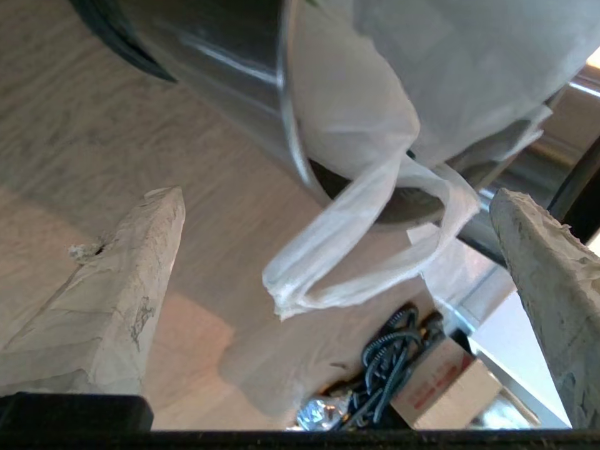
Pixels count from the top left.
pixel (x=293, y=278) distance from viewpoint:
17.5 cm
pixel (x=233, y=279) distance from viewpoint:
63.2 cm
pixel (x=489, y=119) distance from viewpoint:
22.1 cm
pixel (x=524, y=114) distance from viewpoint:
21.5 cm
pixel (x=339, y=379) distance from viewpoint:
107.8 cm
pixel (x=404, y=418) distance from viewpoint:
131.9 cm
